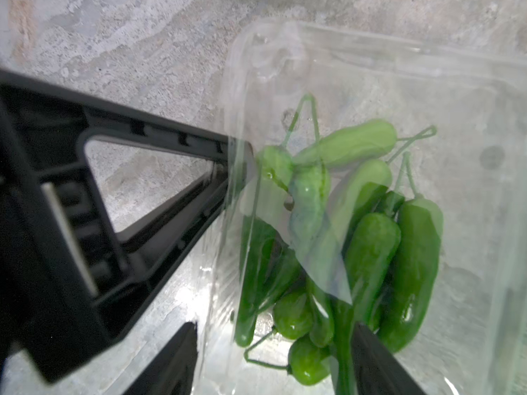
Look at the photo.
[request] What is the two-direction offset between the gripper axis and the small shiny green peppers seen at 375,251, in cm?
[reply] right 4.8, up 1.1
